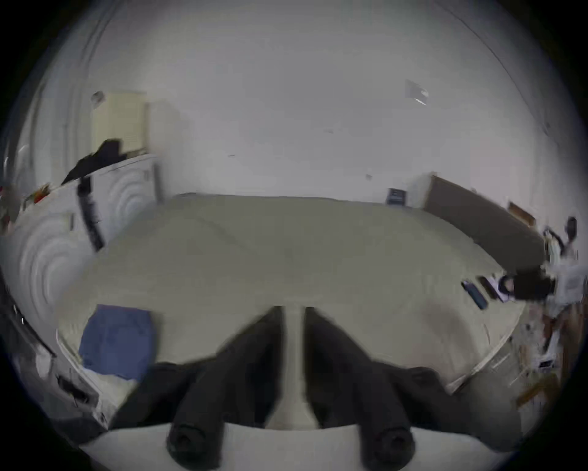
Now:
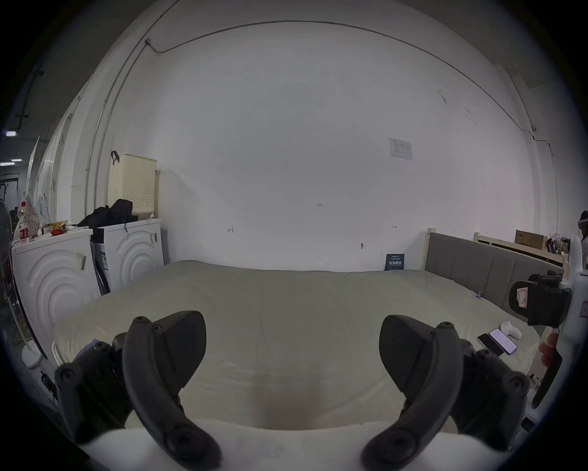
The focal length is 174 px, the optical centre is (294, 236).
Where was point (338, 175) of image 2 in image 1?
[349, 103]
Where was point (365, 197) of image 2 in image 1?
[375, 129]
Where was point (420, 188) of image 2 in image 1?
[429, 132]
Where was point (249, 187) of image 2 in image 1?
[252, 109]
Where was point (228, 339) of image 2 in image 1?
[249, 263]
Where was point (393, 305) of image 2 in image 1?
[402, 235]
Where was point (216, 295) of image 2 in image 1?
[225, 220]
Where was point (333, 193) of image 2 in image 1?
[343, 121]
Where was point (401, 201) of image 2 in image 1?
[409, 140]
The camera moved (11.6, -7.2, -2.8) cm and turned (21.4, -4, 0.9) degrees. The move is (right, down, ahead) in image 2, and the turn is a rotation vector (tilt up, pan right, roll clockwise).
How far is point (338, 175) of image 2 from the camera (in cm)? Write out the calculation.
In image 1: (349, 103)
Lens distortion: too large to triangulate
Depth by eye ~ 116.3 cm
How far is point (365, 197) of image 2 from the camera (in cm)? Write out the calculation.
In image 1: (375, 129)
Lens distortion: too large to triangulate
Depth by eye ~ 118.2 cm
